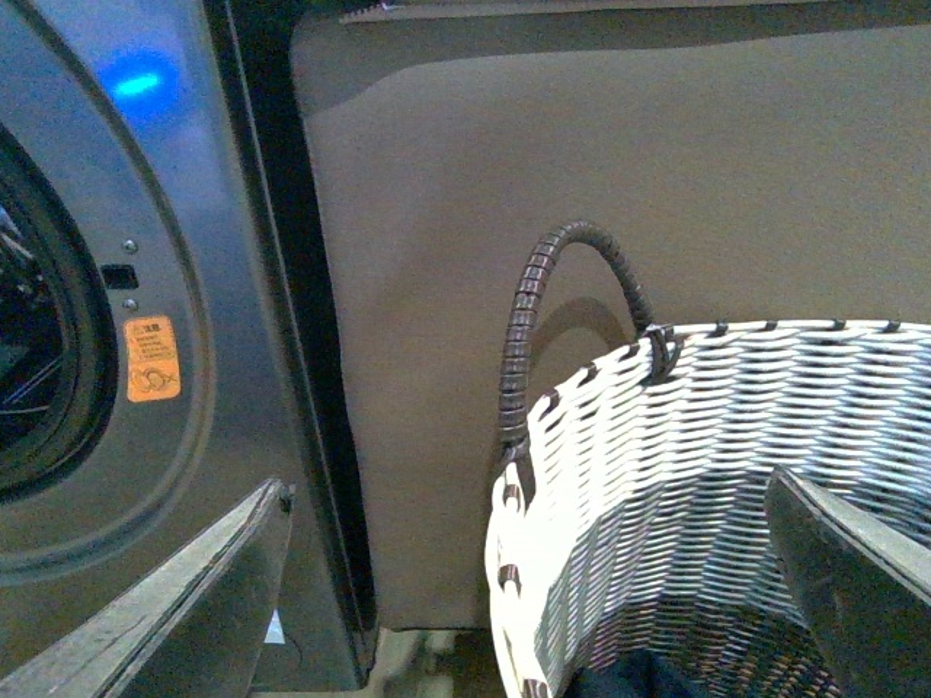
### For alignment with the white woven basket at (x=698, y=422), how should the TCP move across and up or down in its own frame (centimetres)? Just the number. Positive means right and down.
14.5, 16.0

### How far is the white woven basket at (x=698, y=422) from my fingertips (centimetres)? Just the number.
31.9

